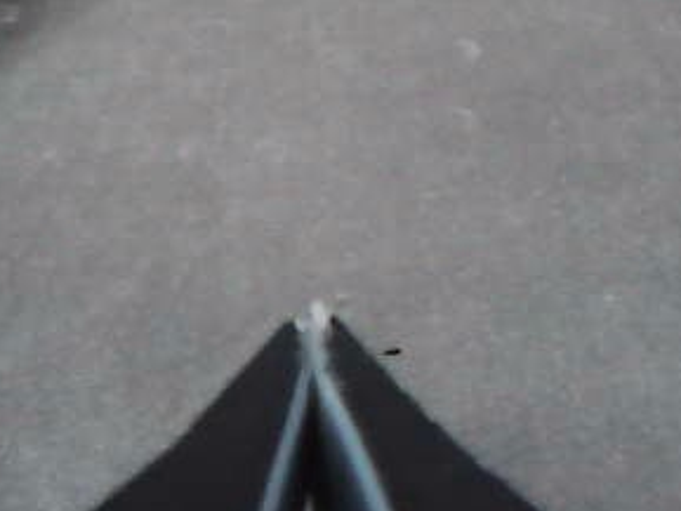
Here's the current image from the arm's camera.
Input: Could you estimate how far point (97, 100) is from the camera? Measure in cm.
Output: 39.8 centimeters.
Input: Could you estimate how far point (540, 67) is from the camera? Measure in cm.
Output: 41.4 centimeters.
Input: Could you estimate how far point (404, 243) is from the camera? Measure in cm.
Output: 33.2 centimeters.
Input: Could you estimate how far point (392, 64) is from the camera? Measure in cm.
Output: 41.7 centimeters.
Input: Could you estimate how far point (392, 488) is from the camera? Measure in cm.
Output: 9.1 centimeters.
